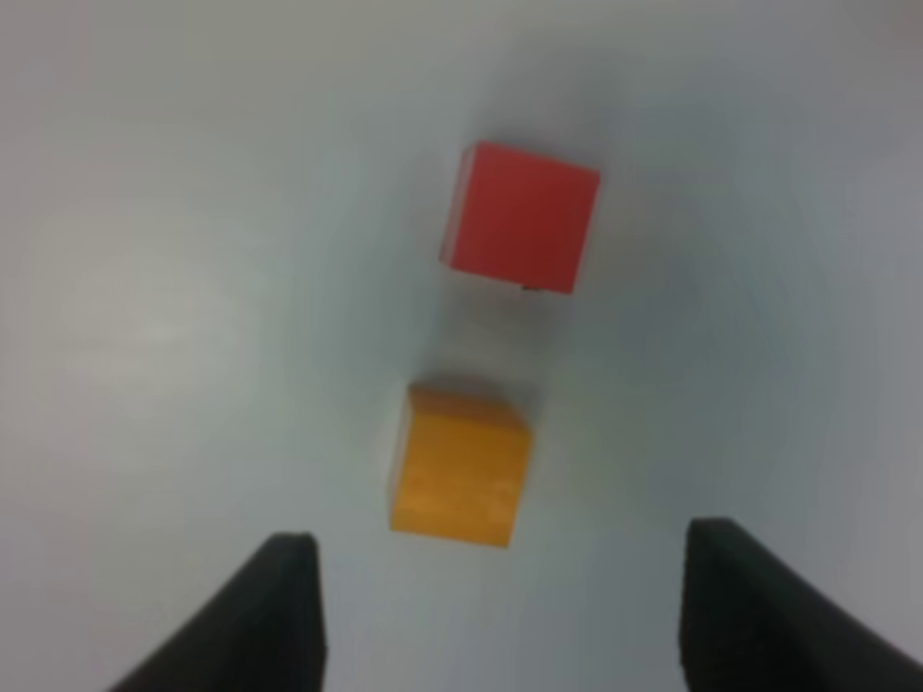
> Figure out the distance from the fingertips to the orange block @ <463, 454>.
[A] 20 inches
[B] 7 inches
[C] 10 inches
[D] 14 inches
B
> Does reaching the red block @ <521, 205> mean moving the hand left or right?
[A] right
[B] left
A
> How far forward along the tool axis does the red block @ <521, 205> sit relative to the gripper's fingertips?
[A] 1 inch
[B] 4 inches
[C] 7 inches
[D] 2 inches
C
